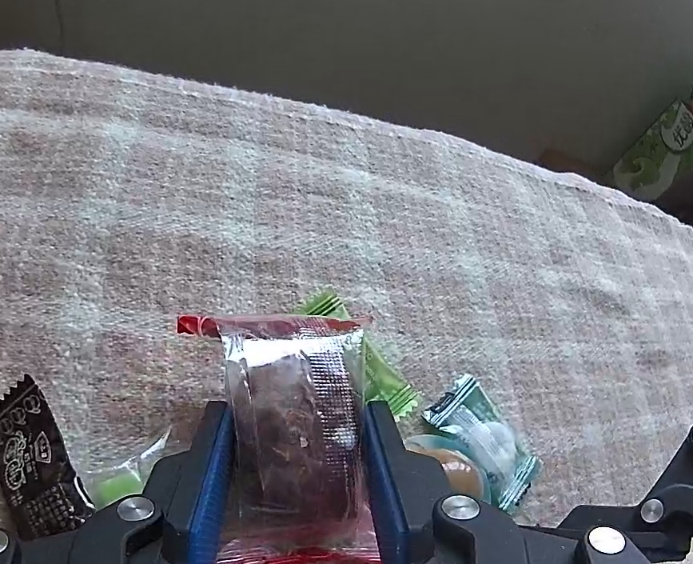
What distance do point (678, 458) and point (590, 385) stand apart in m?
0.08

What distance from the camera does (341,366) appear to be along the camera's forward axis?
0.383 ft

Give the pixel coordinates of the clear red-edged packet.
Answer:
[299, 422]

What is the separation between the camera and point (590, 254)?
0.25 metres

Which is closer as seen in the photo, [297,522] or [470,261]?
[297,522]

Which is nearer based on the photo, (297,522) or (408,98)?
(297,522)

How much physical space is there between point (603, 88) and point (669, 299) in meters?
0.59

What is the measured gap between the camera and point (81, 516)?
0.09 metres

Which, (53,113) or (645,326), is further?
(645,326)

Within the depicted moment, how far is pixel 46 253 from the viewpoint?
5.11 inches

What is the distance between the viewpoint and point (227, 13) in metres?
0.53

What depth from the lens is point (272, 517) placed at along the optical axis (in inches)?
4.20

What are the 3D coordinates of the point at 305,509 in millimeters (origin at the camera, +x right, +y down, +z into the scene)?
(-9, 53, 107)

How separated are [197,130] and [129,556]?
0.524 feet

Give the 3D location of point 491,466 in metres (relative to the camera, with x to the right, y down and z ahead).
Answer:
(0.049, 0.060, 0.148)

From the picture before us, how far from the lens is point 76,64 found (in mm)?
175

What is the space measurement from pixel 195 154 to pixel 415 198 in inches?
3.71

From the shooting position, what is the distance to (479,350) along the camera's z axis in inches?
7.10
